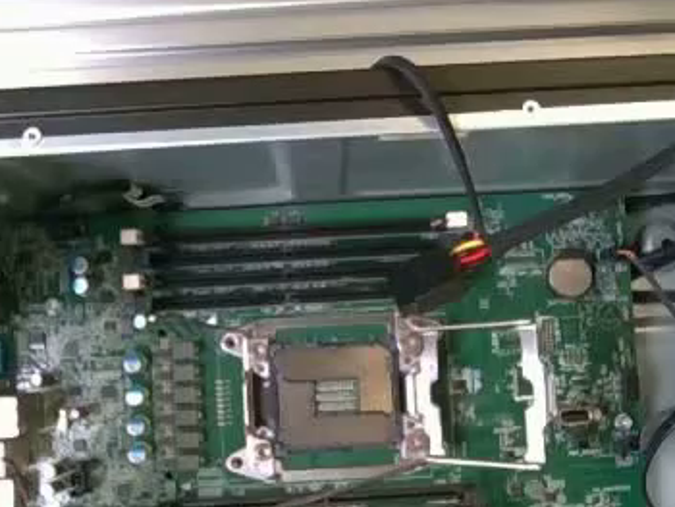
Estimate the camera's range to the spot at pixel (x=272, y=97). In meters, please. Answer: 0.214m
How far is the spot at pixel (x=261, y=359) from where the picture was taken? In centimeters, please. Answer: 35.1cm
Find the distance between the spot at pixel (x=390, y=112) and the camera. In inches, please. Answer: 8.4in
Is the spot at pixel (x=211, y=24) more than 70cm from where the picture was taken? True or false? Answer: false
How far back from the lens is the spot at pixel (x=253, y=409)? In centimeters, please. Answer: 35.1cm
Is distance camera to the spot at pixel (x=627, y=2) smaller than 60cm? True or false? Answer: true
